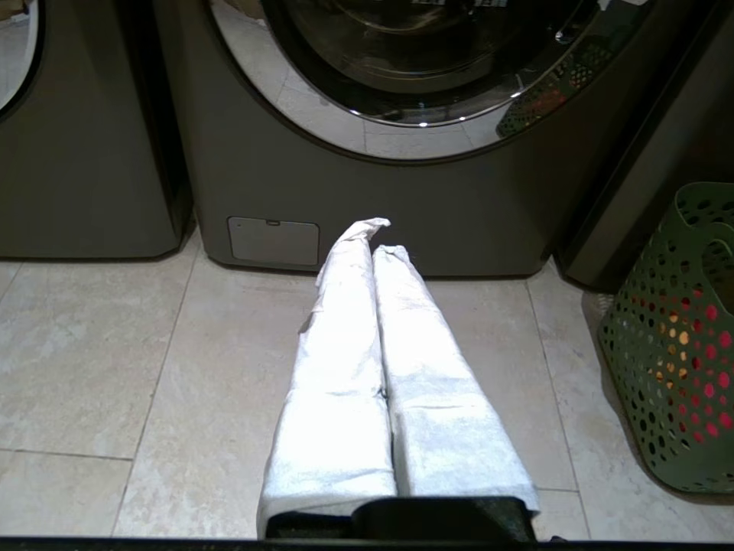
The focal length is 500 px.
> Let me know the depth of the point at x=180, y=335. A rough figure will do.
881mm
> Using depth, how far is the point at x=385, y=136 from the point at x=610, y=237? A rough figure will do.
482mm
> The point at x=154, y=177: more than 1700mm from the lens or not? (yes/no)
No
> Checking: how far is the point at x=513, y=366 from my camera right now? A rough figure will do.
917mm
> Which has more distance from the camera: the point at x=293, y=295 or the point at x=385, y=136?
The point at x=293, y=295
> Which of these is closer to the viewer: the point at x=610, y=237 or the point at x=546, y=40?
The point at x=546, y=40
